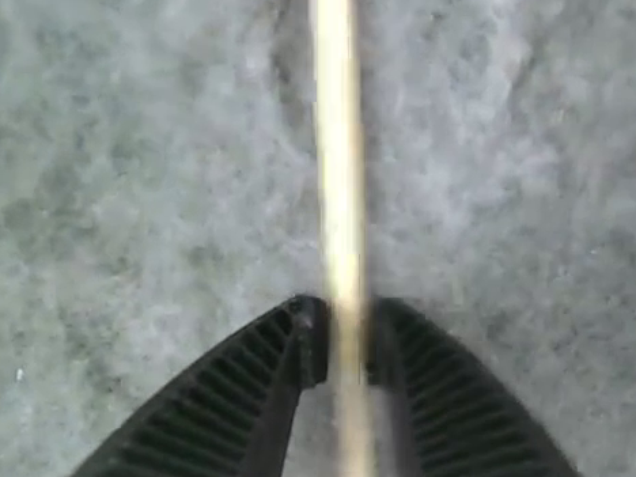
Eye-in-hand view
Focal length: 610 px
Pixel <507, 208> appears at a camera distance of 117 millimeters.
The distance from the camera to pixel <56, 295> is 122 millimeters.
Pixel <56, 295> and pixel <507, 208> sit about 88 millimeters from each other.
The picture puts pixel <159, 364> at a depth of 125 millimeters.
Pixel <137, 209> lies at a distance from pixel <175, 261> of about 12 millimeters.
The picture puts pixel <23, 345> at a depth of 125 millimeters.
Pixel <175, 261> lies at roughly 121 millimeters from the camera.
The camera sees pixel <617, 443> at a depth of 127 millimeters.
